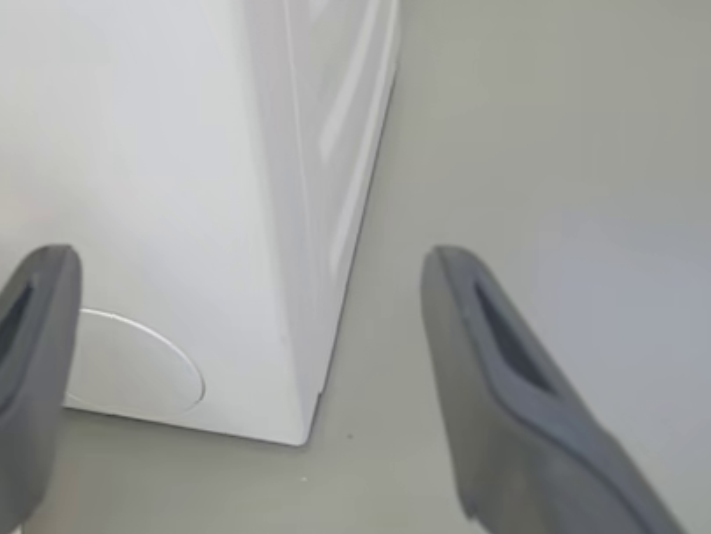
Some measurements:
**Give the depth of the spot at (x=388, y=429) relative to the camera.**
Its depth is about 51.6 centimeters.

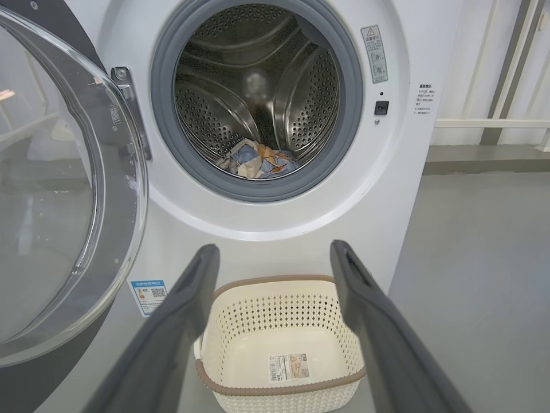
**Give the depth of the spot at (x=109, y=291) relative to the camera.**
Its depth is about 25.3 centimeters.

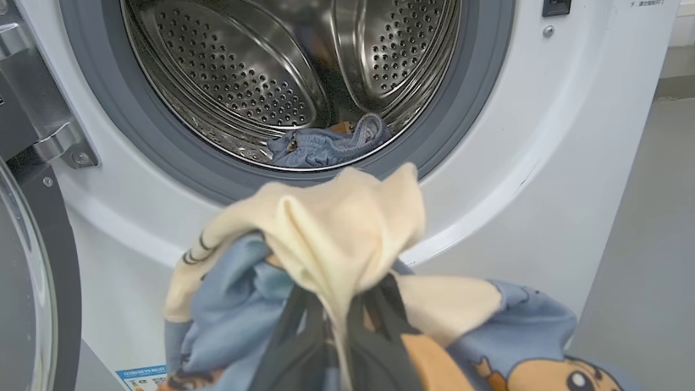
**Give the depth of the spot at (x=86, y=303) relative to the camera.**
Its depth is about 38.6 centimeters.

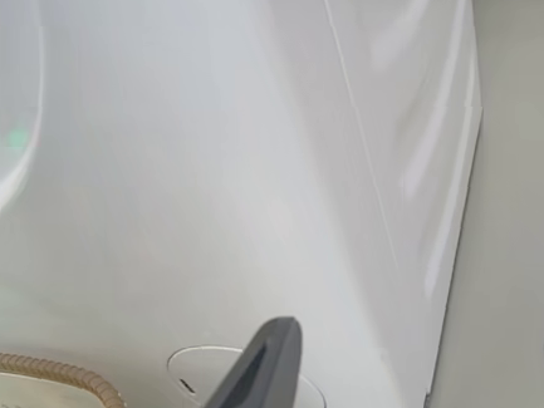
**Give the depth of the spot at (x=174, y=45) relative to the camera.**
Its depth is about 22.1 centimeters.

